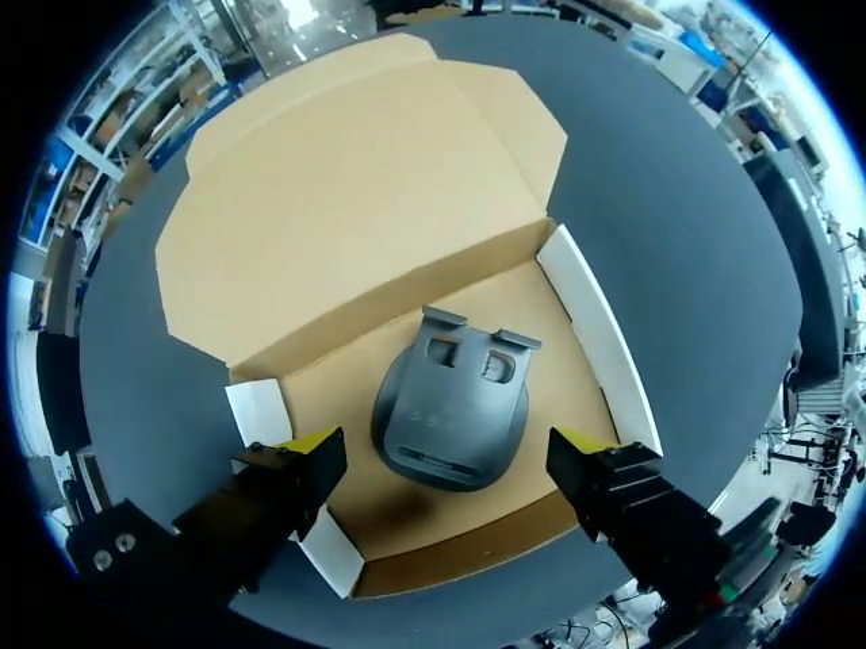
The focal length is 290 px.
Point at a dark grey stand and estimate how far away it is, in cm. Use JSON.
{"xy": [449, 418], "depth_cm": 13.5}
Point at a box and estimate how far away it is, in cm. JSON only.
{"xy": [353, 204], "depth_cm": 12.6}
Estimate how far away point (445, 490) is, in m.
0.149
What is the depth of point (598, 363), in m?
0.150
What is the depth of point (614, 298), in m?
0.166
